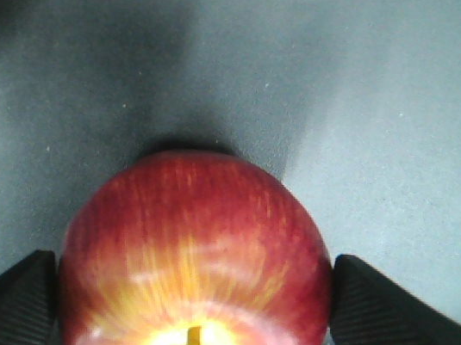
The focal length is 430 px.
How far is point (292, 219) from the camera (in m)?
0.110
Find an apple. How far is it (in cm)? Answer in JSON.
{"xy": [196, 267], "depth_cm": 9.7}
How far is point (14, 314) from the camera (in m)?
0.093
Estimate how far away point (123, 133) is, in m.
0.154
